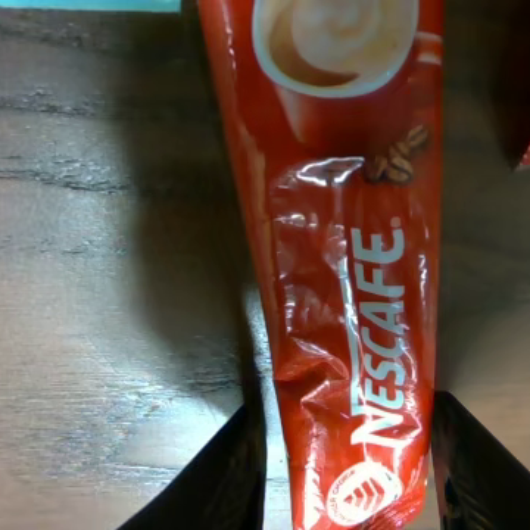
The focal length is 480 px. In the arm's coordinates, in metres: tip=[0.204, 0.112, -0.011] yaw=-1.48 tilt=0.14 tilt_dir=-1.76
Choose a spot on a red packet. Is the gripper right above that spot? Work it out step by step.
Red packet: pixel (326, 64)
Going straight down, the gripper lands at: (334, 438)
Error right in the picture ≈ -0.002 m
Error up in the picture ≈ 0.069 m
Picture right, in the arm's axes = (cos(yaw), sin(yaw)) = (cos(-1.48), sin(-1.48)) = (0.091, -0.996)
Picture up, in the arm's axes = (-sin(yaw), cos(yaw)) = (0.996, 0.091)
Move = error right * picture right + error up * picture up = -0.002 * (0.091, -0.996) + 0.069 * (0.996, 0.091) = (0.069, 0.008) m
Target = tip + move = (0.204, 0.112) + (0.069, 0.008) = (0.273, 0.120) m
Distance to move = sqrt(0.069^2 + 0.008^2) = 0.069 m
Lined up (within 0.02 m)? 0.069 >= 0.02, so no
